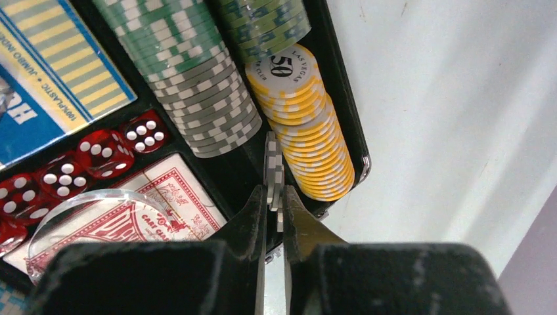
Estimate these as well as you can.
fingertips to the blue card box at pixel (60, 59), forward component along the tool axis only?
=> 0.7 in
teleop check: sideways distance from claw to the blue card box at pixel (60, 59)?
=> Left by 3.3 in
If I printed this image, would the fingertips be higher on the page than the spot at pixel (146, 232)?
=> Yes
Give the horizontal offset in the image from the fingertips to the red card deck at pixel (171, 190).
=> Left by 2.2 in
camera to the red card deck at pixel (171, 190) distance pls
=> 6.0 in
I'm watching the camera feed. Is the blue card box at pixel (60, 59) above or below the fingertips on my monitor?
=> Above
